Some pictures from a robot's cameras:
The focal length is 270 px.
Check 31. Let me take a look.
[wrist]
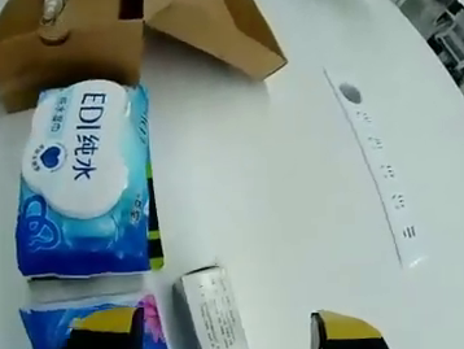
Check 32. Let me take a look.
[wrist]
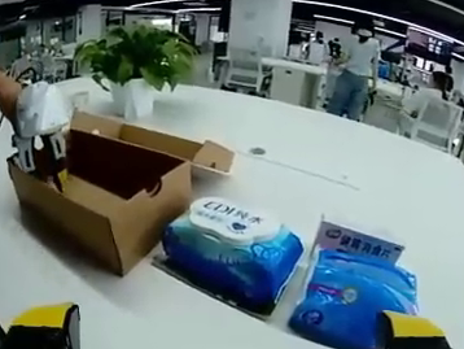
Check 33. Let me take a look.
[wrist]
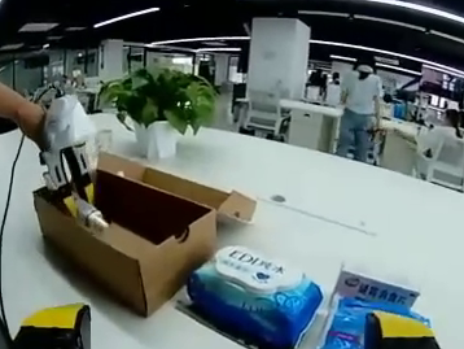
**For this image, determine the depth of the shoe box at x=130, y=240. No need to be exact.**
Around 437 millimeters.

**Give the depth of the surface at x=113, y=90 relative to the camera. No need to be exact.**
Around 782 millimeters.

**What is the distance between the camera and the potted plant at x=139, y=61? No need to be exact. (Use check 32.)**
Around 721 millimeters.

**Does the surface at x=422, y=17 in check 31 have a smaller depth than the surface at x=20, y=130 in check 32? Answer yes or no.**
No.

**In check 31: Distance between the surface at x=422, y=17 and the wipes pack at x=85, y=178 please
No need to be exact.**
Around 5269 millimeters.

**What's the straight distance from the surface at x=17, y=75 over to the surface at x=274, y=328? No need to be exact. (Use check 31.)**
Around 318 millimeters.

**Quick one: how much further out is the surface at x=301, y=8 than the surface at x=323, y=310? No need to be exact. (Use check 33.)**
Around 4399 millimeters.

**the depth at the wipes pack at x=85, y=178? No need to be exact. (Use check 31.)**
Around 146 millimeters.

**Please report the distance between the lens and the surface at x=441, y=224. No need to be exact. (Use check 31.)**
Around 317 millimeters.

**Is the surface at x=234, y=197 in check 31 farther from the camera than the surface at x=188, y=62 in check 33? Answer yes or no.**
No.

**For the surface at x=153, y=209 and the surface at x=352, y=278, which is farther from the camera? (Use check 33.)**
The surface at x=153, y=209.

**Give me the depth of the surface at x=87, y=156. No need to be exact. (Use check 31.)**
Around 153 millimeters.

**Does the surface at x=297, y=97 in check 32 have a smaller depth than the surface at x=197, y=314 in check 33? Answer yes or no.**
No.

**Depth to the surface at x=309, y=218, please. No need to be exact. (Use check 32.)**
Around 428 millimeters.

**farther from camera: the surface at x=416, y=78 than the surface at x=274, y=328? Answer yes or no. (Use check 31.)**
Yes.

